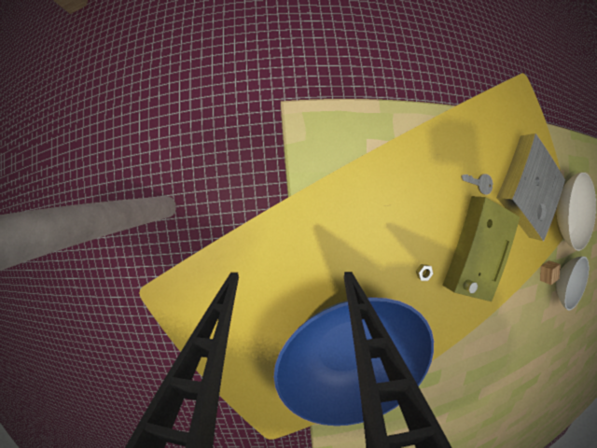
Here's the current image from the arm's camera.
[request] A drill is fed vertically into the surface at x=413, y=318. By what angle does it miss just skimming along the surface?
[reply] 26 deg
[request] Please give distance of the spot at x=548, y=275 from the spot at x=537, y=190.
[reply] 15 centimetres
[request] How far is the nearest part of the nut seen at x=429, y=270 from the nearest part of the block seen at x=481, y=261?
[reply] 3 centimetres
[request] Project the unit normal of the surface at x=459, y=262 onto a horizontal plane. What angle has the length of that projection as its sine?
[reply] 90 deg
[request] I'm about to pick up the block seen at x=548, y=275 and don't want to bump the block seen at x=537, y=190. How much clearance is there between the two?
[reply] 7 centimetres
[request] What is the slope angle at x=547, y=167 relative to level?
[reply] 0 deg
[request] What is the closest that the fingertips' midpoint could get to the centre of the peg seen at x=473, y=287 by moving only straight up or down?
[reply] 21 centimetres
